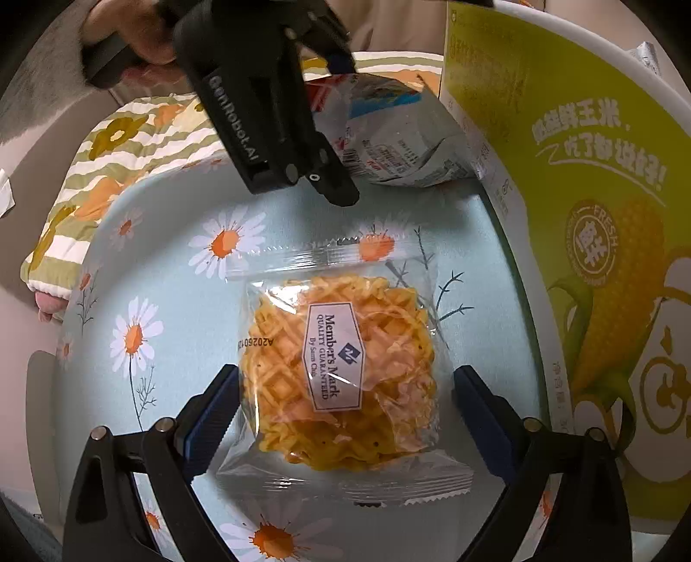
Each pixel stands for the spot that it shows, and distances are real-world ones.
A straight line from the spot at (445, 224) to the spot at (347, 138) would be 7.4 cm long.
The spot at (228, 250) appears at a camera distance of 15.6 cm.
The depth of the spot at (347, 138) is 11.6 cm.
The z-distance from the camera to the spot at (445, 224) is 14.5 cm.
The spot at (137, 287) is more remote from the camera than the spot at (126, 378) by 2.9 cm.
